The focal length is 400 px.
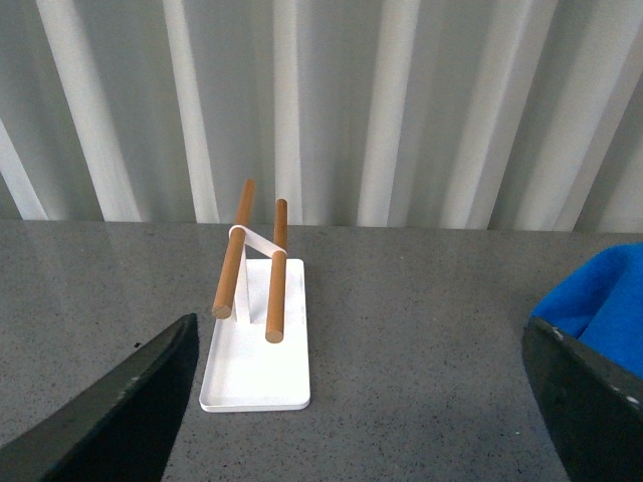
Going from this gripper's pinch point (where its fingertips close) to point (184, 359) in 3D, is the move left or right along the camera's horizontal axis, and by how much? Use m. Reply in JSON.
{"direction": "left", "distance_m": 0.040}

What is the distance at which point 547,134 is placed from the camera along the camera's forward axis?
2.141ft

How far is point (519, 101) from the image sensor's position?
0.606 metres

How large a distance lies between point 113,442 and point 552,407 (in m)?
0.089

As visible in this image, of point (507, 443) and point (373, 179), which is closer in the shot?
point (507, 443)

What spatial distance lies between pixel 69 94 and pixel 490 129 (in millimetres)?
629

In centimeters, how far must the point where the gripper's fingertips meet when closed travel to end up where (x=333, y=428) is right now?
31.0

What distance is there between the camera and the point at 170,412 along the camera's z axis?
3.39 inches

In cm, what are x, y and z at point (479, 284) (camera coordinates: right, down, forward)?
(23.0, 5.5, 57.8)

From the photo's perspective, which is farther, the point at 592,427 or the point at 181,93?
the point at 181,93

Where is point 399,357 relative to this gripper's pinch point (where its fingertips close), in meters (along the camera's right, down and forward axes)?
(0.080, 0.104, 0.351)

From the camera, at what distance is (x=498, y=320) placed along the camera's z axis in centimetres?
51.2

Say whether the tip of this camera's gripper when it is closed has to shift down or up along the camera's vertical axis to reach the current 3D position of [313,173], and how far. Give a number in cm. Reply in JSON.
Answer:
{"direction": "up", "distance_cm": 14.2}

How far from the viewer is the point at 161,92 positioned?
614 mm

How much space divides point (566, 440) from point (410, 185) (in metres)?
0.628

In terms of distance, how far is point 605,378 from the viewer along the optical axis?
0.244 ft

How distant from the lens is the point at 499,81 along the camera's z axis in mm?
581

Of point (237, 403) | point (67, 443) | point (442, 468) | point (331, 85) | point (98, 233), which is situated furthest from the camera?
point (98, 233)

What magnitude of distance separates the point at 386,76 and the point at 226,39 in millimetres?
231

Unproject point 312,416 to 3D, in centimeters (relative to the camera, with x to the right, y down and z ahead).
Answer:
(-0.8, 16.3, 38.4)

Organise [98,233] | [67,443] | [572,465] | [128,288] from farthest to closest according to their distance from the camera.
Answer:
[98,233] → [128,288] → [572,465] → [67,443]

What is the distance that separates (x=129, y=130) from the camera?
62.4 cm

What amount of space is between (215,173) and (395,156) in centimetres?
28.7

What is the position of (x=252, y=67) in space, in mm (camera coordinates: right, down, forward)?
(-102, -269, 599)

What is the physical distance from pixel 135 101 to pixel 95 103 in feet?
0.183

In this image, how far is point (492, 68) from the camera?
582 mm

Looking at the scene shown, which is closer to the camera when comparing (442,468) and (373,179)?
(442,468)
